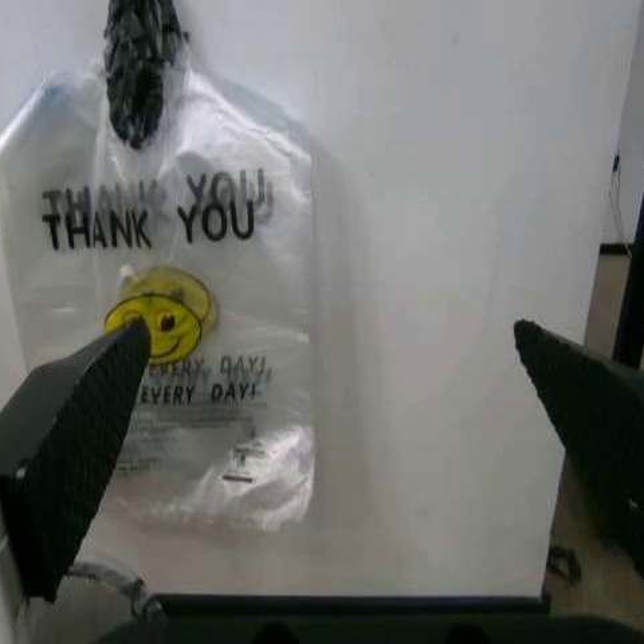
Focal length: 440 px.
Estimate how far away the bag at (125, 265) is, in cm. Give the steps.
Real span ≈ 32.7 cm
Endpoints: (7, 266), (311, 264)
Span in the image = √((311 − 7)² + (266 − 264)²) = 304 px
Depth = focal length × real span / span in the image = 440 × 32.7 / 304 = 47.3 cm
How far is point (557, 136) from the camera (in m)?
0.466
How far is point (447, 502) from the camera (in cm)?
57.1
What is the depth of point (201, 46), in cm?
44.7
